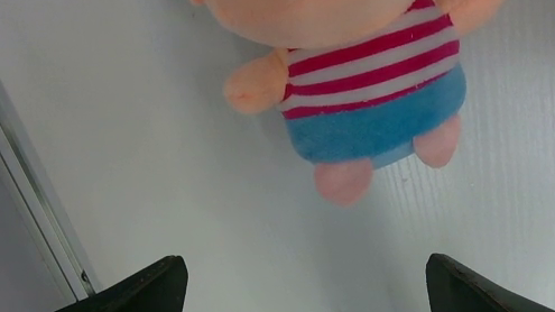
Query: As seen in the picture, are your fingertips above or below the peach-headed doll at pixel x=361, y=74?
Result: below
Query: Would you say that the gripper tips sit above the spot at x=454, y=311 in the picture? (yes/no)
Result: yes
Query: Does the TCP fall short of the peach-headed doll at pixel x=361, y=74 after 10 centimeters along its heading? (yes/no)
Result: no
